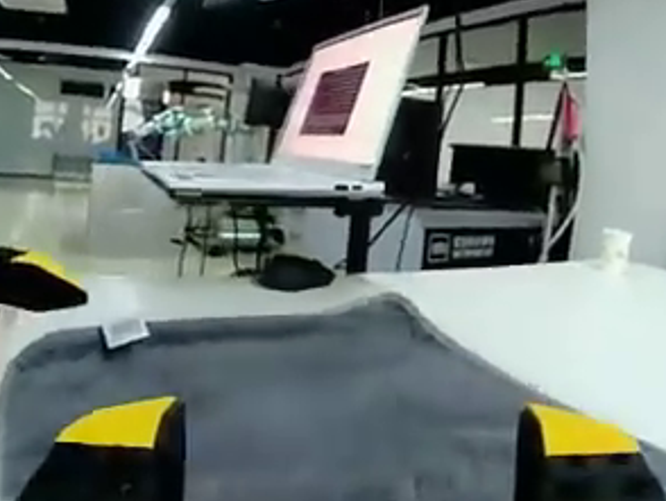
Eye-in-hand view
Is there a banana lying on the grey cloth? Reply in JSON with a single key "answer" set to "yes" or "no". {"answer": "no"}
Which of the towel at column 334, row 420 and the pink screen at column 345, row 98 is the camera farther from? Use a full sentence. Comparing the towel at column 334, row 420 with the pink screen at column 345, row 98, the object at greater depth is the pink screen.
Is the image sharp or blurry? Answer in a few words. Somewhat blurry
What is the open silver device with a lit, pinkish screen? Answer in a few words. A laptop
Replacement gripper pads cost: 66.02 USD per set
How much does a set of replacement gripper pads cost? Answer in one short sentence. A set of replacement gripper pads costs 66.02 USD.
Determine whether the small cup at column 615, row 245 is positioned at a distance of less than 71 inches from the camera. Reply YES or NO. YES
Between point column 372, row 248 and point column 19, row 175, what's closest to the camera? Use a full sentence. Of point column 372, row 248 and point column 19, row 175, the one in front from the camera's view is point column 372, row 248.
